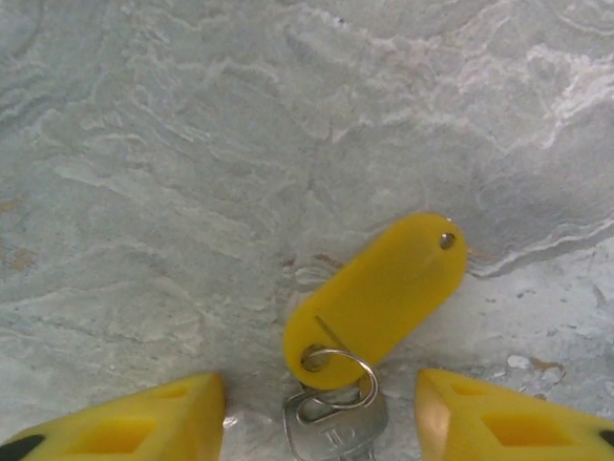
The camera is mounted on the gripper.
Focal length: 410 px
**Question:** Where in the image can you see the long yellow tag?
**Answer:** (380, 295)

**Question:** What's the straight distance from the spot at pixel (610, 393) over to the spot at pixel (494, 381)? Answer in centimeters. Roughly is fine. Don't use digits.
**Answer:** Four centimetres

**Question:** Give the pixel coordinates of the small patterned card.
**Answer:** Not in view

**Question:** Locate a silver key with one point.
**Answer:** (333, 431)

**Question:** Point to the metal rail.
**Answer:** Not in view

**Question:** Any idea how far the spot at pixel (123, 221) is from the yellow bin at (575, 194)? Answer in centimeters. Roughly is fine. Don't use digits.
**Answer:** Yellow bin not found

